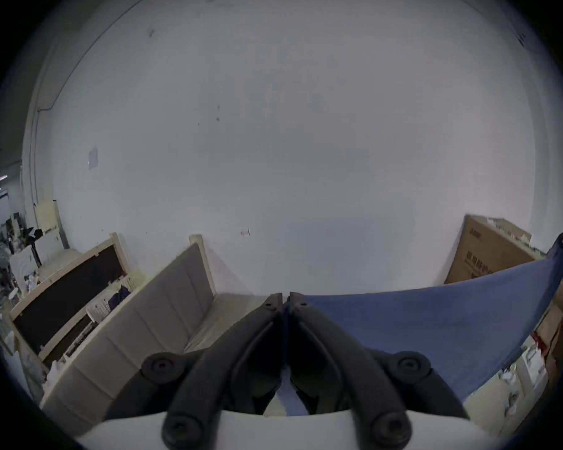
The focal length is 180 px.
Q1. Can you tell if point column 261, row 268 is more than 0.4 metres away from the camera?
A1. Yep.

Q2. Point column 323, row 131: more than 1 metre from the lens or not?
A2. Nope.

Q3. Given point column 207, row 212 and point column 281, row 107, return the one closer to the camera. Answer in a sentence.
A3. Point column 281, row 107 sits closer.

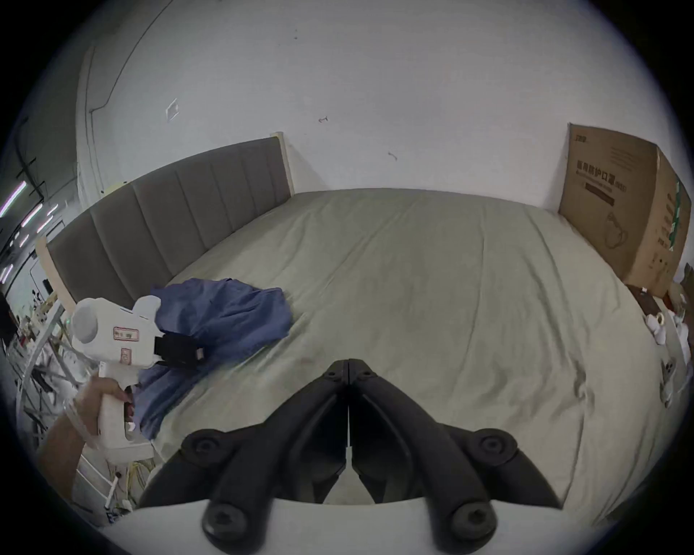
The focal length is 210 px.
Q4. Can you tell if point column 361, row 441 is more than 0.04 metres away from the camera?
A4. Yep.

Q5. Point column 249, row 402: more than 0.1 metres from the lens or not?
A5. Yep.

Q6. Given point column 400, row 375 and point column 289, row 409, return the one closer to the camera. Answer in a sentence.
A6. Point column 289, row 409 sits closer.

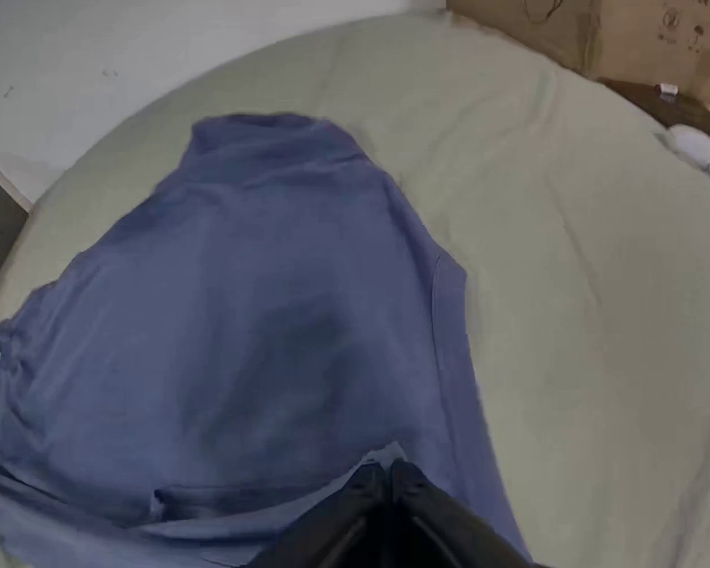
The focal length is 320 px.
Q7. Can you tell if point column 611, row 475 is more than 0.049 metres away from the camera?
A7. Yep.

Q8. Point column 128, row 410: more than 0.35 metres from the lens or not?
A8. Nope.

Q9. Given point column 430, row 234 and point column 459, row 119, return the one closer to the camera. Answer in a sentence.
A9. Point column 430, row 234 sits closer.

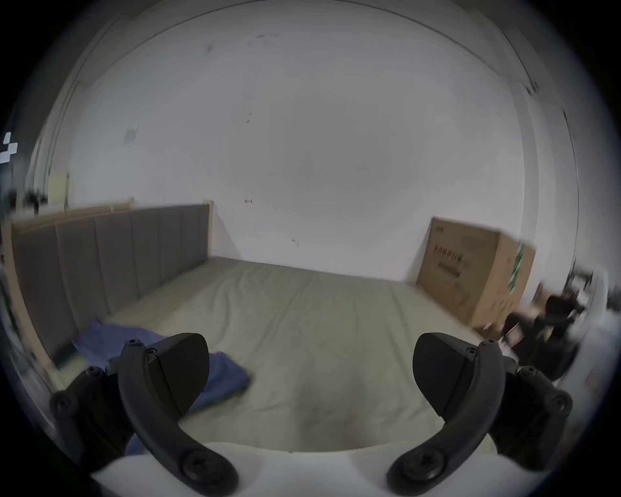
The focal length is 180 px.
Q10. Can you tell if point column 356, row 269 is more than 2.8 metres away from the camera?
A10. Nope.

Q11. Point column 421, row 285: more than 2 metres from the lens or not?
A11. Nope.

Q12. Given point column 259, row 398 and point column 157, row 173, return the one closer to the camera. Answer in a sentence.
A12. Point column 259, row 398 sits closer.

